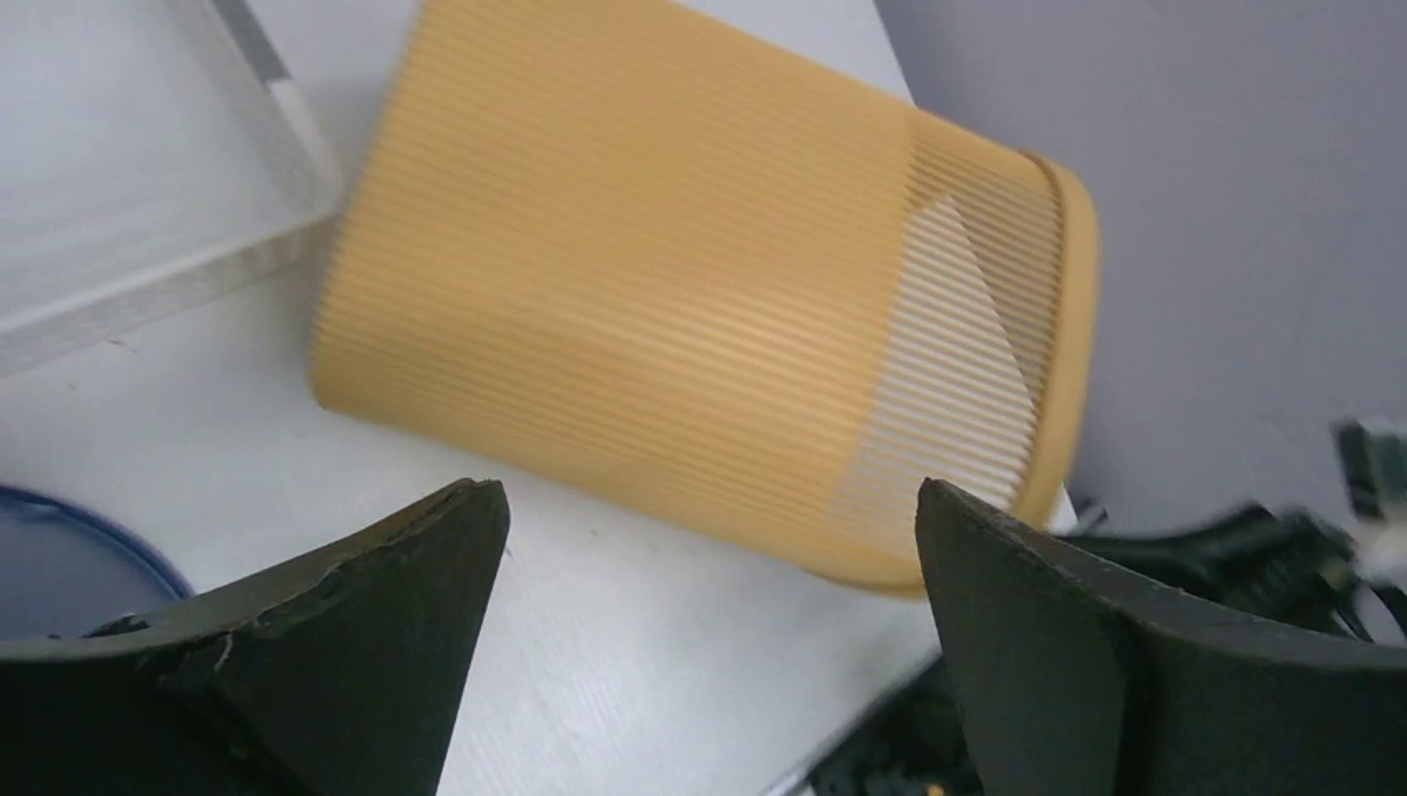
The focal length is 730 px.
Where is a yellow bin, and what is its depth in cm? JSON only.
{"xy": [710, 286], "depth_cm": 26.8}
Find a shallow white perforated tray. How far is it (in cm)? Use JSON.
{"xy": [173, 183], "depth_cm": 37.6}
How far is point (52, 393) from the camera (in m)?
0.343
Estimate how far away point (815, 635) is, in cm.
53.1
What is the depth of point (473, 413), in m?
0.267
